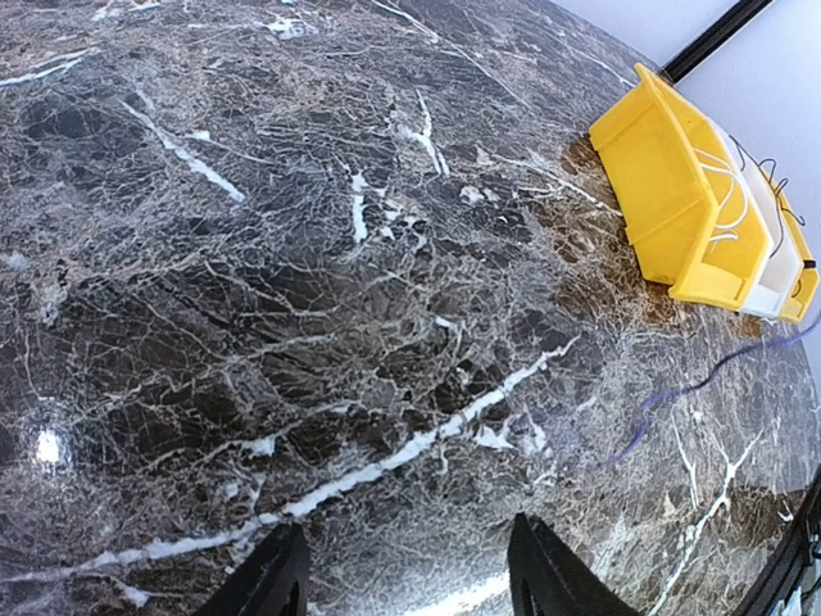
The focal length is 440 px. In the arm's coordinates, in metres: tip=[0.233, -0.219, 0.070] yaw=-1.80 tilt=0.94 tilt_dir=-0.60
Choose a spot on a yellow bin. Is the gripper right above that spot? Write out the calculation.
Yellow bin: pixel (654, 141)
Spot straight below the gripper: (334, 529)
Error right in the image: about 0.204 m
Error up in the image: about 0.231 m
Image right, in the arm's axes = (cos(yaw), sin(yaw)) = (cos(-1.80), sin(-1.80)) = (-0.227, -0.974)
Image up, in the arm's axes = (-sin(yaw), cos(yaw)) = (0.974, -0.227)
Move = error right * image right + error up * image up = 0.204 * (-0.227, -0.974) + 0.231 * (0.974, -0.227) = (0.179, -0.251) m
New position = tip + move = (0.233, -0.219) + (0.179, -0.251) = (0.412, -0.470) m
Length of the move = sqrt(0.179^2 + (-0.251)^2) = 0.308 m
Lined up (within 0.02 m)? 0.308 >= 0.02, so no
